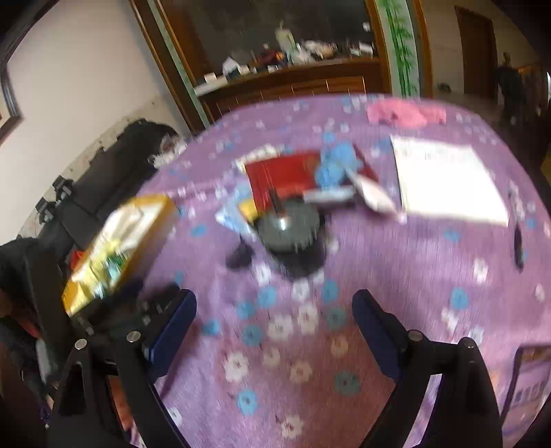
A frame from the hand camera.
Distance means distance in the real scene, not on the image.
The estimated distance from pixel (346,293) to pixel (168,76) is 1847 mm.
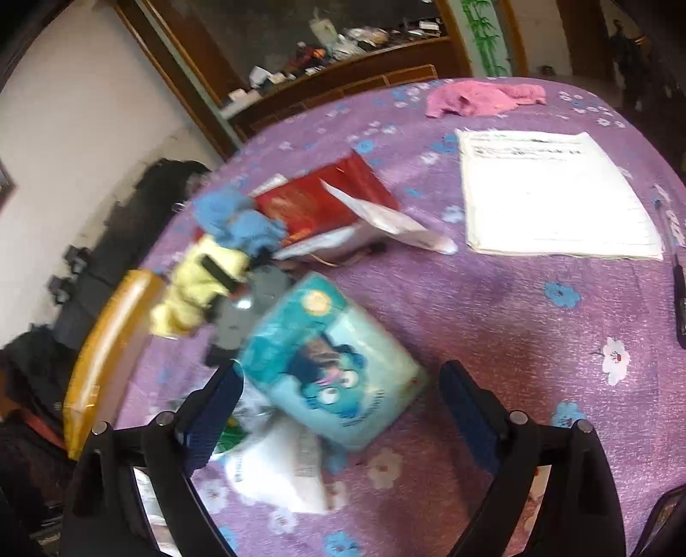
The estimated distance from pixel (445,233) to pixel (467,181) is 64 mm.
